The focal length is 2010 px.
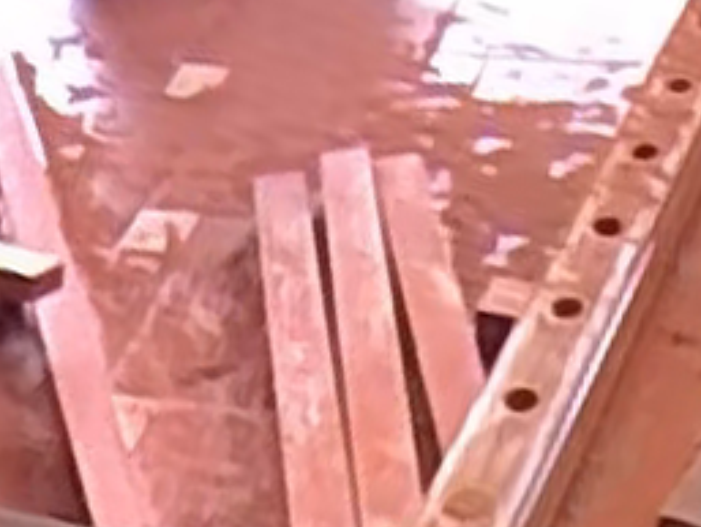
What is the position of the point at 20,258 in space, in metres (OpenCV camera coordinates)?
(-0.312, -0.006, 1.973)

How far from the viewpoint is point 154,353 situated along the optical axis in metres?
1.979

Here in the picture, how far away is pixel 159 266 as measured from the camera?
2.096m

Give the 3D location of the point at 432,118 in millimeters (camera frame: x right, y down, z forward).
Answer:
(93, -165, 2302)

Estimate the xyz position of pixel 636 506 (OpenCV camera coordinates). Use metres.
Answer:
(0.094, 0.080, 0.659)

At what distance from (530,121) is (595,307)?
5.290 feet

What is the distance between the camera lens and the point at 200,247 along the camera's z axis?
210.2 centimetres

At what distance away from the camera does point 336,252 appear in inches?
80.04

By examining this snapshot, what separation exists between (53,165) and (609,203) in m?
1.573

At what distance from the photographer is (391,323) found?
1.955 metres

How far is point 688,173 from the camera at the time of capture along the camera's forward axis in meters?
0.801

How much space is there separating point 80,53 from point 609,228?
5.725 ft

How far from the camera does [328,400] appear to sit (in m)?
1.895

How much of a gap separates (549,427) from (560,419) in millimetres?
11

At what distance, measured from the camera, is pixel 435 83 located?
2.367 meters

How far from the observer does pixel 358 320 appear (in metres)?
1.968

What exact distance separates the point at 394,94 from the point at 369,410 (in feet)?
1.991

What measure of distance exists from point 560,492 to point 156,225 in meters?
1.505
